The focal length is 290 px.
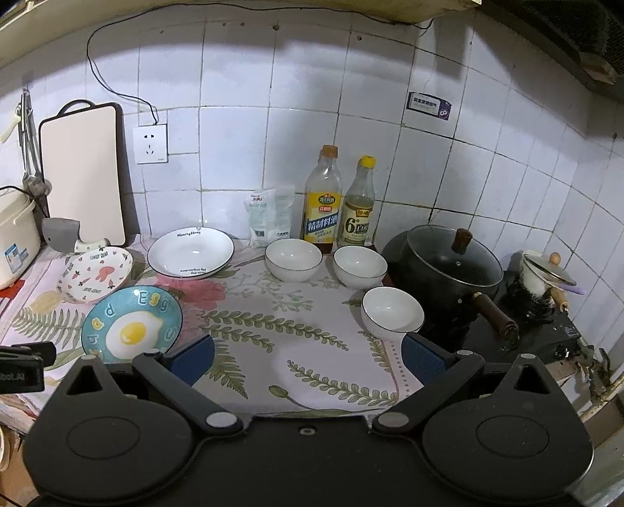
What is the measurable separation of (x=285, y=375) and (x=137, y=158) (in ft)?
1.885

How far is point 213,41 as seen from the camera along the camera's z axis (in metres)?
0.438

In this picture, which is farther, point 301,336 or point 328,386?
point 301,336

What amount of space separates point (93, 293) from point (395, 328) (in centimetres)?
62.5

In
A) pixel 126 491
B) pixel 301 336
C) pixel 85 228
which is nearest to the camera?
pixel 126 491

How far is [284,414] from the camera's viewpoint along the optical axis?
0.385m

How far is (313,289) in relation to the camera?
1.993 ft

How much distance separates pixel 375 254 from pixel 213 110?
1.568 feet

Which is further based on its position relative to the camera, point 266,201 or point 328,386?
point 266,201

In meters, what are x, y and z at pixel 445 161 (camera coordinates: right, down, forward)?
(0.354, -0.280, 0.650)

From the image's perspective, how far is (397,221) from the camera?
2.464 feet

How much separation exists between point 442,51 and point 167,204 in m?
0.758

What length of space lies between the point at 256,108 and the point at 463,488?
0.652m

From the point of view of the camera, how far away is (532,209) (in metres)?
0.755

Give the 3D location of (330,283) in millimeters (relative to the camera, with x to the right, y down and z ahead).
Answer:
(51, 25, 630)

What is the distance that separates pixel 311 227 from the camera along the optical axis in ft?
2.193

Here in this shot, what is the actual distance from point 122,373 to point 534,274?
0.918m

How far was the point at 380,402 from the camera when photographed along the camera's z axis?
0.415 metres

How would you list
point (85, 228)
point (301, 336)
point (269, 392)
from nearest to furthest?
1. point (269, 392)
2. point (301, 336)
3. point (85, 228)

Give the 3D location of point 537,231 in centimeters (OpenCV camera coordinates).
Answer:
(83.8, -14.4, 81.6)

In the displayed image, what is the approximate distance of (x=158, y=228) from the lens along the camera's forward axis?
69.0 cm

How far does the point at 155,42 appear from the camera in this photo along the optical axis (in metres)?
0.412

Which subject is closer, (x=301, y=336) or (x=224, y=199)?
(x=301, y=336)
